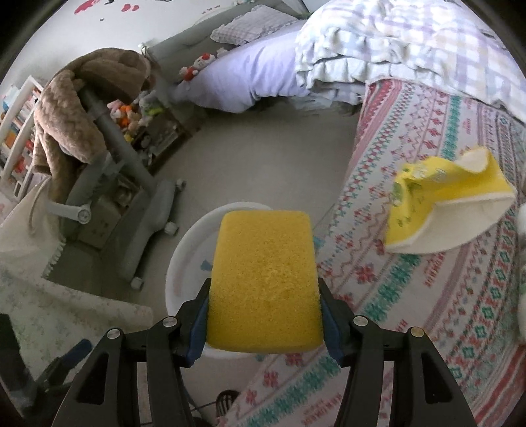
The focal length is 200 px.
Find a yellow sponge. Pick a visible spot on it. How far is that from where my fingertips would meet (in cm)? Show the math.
Where the fingertips would meet: pixel (266, 286), depth ≈ 12.9 cm
Yellow sponge: pixel (263, 276), depth ≈ 10.5 cm
Forward = object depth - fingertip depth = 10.5 - 12.9 = -2.4 cm
Right of the fingertips ≈ -0.2 cm
Down from the fingertips ≈ -1.3 cm
Straight-line distance = √(forward² + right² + down²) = √((-2.4)² + (-0.2)² + (-1.3)²) = 2.7 cm
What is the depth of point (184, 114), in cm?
130.1
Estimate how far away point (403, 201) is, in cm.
10.3
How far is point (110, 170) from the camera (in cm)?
64.7
